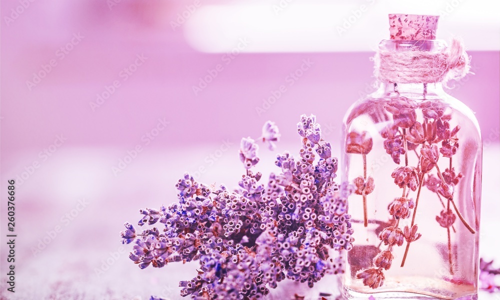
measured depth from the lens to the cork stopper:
10.3 inches
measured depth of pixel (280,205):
10.0 inches
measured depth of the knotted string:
10.3 inches
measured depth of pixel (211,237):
10.1 inches
